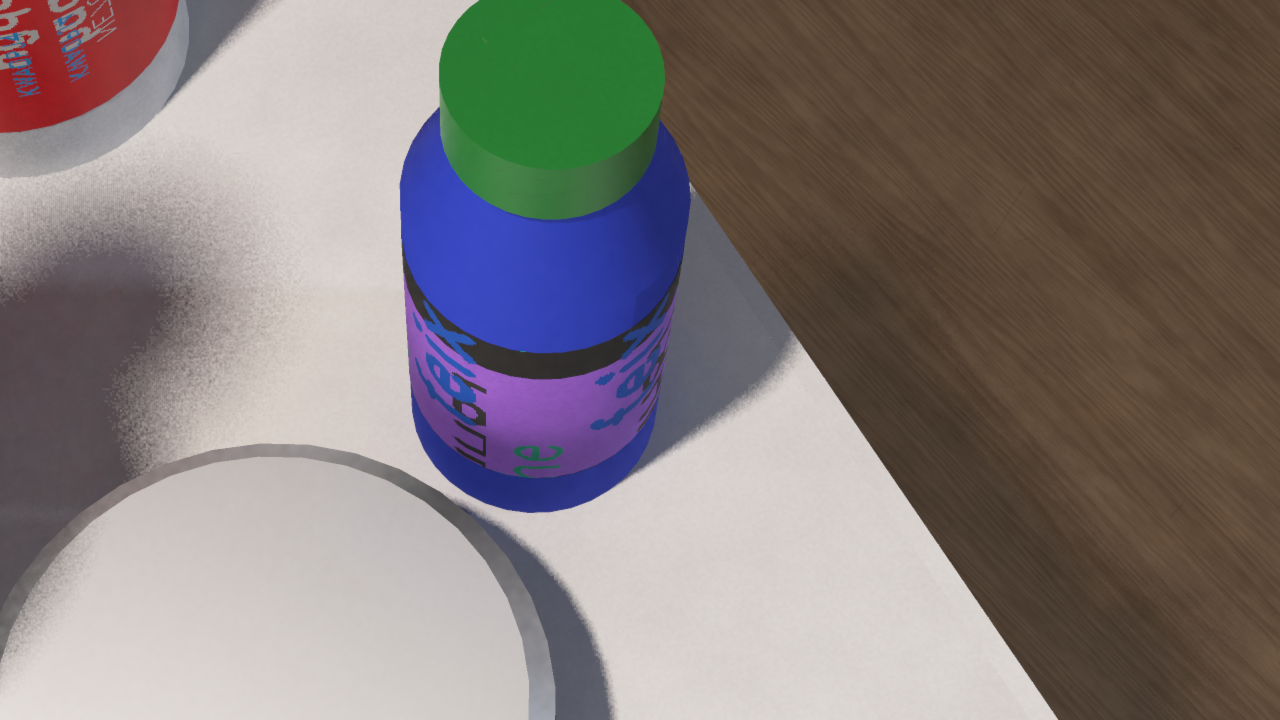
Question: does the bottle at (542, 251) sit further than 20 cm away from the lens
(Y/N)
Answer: Y

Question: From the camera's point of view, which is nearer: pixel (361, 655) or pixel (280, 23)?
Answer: Pixel (361, 655) is closer.

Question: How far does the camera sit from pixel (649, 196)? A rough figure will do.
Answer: It's about 32 cm away.

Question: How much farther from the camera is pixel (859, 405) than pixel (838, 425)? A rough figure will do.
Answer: My estimate is 147 cm.

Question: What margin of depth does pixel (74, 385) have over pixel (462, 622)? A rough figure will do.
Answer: Pixel (74, 385) is farther by 5 cm.

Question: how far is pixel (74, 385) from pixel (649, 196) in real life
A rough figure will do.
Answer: About 12 cm.

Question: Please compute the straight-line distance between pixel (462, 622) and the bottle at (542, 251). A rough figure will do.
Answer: Roughly 6 cm.

